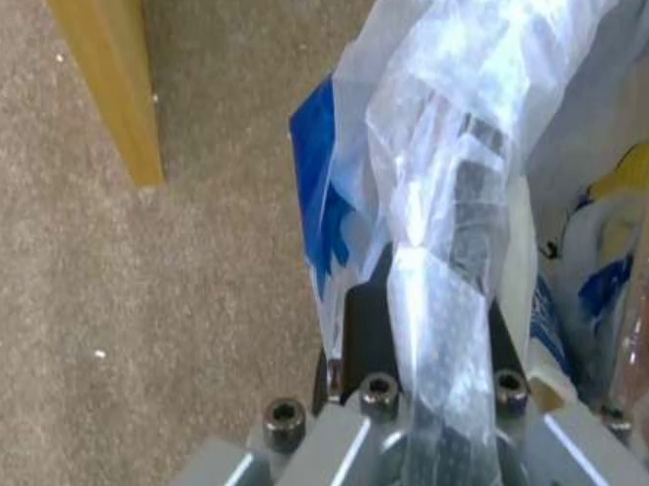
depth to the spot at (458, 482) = 9.0 centimeters
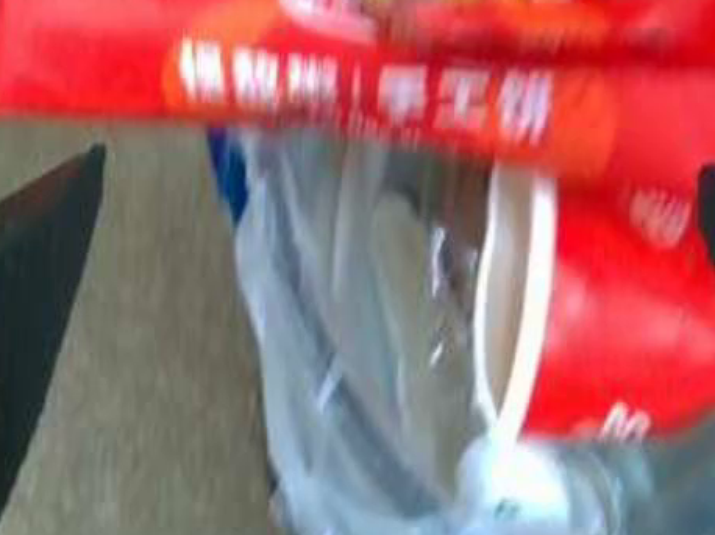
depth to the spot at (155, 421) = 47.0 centimeters
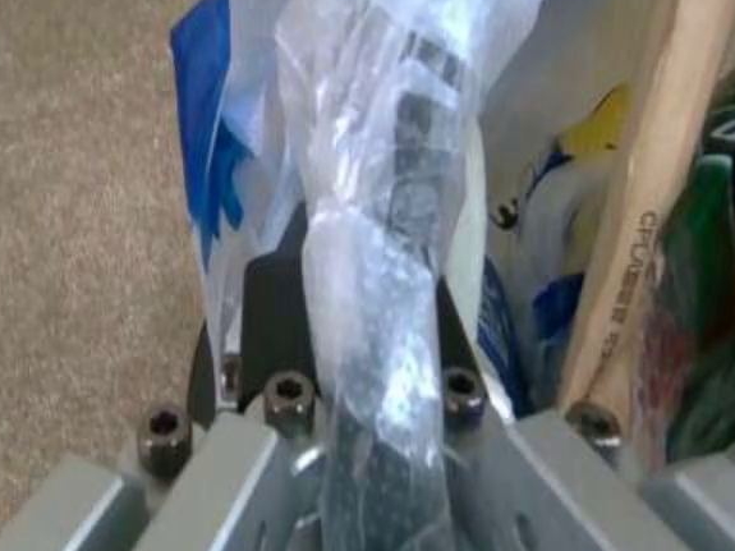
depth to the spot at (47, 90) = 42.1 centimeters
